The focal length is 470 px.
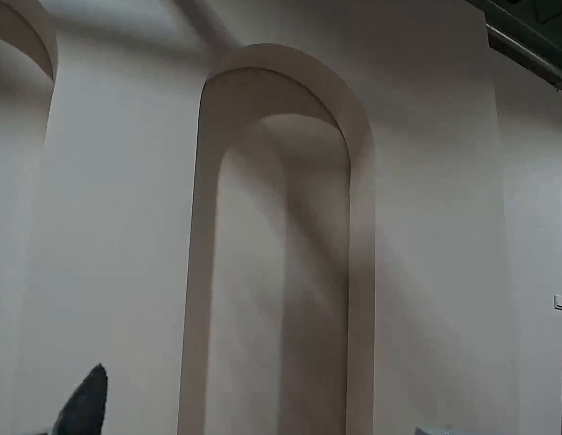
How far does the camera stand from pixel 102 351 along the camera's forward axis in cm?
134.2

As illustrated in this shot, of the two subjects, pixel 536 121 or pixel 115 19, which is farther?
pixel 536 121

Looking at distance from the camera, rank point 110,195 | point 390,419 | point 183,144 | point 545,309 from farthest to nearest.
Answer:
point 545,309, point 390,419, point 183,144, point 110,195

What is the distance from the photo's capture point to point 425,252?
209.6cm

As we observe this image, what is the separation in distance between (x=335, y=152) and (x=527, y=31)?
6.280 ft

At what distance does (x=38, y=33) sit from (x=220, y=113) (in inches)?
29.44

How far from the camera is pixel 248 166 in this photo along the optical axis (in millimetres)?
1995

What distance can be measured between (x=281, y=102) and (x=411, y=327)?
1148mm

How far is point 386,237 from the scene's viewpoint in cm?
200.5

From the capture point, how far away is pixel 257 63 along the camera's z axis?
205.8cm

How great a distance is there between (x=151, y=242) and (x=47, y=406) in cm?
60.1

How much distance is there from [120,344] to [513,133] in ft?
9.05

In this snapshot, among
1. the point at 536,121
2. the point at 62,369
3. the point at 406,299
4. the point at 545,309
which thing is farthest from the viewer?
the point at 536,121

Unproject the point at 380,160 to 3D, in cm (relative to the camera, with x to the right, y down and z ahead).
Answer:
(43.6, -25.4, 209.7)

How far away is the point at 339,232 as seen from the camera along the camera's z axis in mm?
2135

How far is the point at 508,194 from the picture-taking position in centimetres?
285.7

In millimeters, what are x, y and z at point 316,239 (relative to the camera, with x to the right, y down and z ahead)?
(157, 89, 2064)

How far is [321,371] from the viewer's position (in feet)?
6.25

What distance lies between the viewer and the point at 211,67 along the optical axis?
180.2cm

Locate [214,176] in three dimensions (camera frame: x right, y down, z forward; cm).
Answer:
(-26.6, -17.2, 190.2)

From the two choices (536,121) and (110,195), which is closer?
(110,195)

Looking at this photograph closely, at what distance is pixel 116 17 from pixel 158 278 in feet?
3.09
